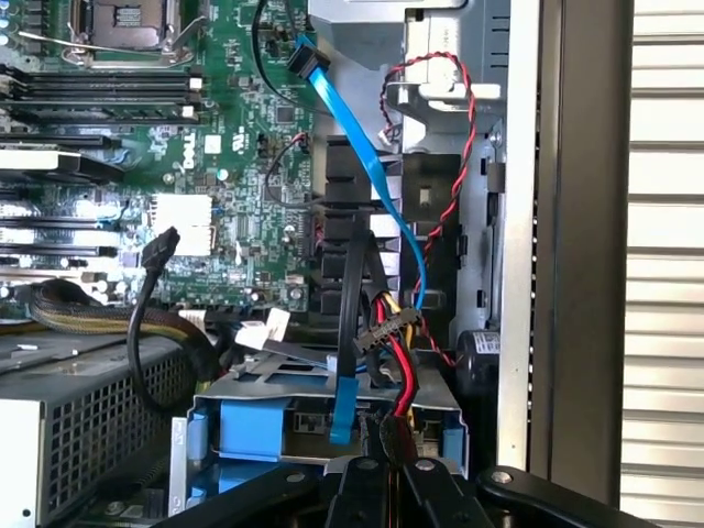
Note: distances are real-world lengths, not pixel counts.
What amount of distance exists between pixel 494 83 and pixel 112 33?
28.3cm

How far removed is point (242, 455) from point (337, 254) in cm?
11.2

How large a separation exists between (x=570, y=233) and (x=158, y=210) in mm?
273

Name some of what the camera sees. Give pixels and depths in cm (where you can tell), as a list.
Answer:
- blue carrier (253,424): 17.9 cm
- blue data cable (367,166)

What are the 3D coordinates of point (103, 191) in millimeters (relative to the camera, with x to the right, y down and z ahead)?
(-187, -58, 324)

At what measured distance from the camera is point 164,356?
0.27 m

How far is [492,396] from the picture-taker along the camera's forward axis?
173 mm

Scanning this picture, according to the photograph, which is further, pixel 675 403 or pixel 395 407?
pixel 675 403

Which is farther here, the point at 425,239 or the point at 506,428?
the point at 425,239

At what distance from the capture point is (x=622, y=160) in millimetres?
159

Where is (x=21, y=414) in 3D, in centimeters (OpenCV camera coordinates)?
(-13.4, 5.9, 17.4)

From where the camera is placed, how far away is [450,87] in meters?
0.17

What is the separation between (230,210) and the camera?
318mm

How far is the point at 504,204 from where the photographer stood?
6.34 inches

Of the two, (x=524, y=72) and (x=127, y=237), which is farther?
(x=127, y=237)

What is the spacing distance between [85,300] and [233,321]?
3.88 inches

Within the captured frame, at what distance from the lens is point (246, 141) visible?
1.041 ft

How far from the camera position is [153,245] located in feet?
0.84
